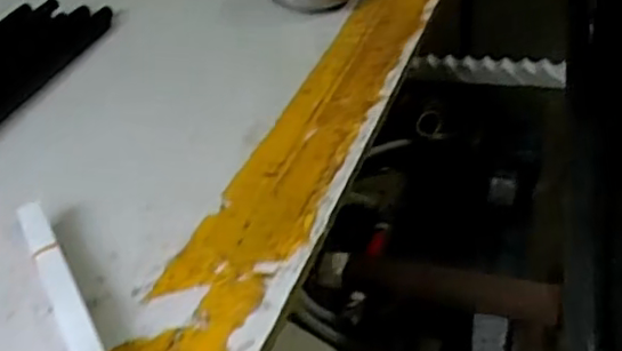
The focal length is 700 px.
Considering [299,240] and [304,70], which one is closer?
[299,240]

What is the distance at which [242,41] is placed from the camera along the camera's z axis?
787mm

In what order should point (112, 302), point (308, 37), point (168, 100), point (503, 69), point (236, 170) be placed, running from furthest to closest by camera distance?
point (503, 69) > point (308, 37) > point (168, 100) > point (236, 170) > point (112, 302)

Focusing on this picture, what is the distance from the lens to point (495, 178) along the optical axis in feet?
3.987

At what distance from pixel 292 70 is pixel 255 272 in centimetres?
28.2

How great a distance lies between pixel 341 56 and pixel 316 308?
1.700ft

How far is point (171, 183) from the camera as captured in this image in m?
0.610

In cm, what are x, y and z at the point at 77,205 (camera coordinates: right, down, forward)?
(-20.2, 2.5, 60.1)

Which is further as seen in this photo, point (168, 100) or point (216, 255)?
point (168, 100)

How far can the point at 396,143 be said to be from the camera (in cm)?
137.0

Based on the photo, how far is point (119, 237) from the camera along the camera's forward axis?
22.42 inches

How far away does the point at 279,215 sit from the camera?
565 millimetres

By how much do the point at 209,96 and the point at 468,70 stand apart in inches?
16.82

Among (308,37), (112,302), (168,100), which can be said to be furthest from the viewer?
(308,37)

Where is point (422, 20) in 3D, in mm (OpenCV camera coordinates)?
(126, -175, 787)

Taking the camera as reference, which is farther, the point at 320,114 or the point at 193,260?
the point at 320,114

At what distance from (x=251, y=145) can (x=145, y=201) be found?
0.109 meters

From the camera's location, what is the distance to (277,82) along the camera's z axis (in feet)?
2.345

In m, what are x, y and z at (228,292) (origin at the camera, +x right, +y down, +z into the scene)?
(-0.059, 0.084, 0.504)

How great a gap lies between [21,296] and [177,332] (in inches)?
5.34

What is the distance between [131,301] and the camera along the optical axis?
51.6 cm

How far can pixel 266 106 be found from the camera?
2.237 feet

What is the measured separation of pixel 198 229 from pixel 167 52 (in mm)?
299
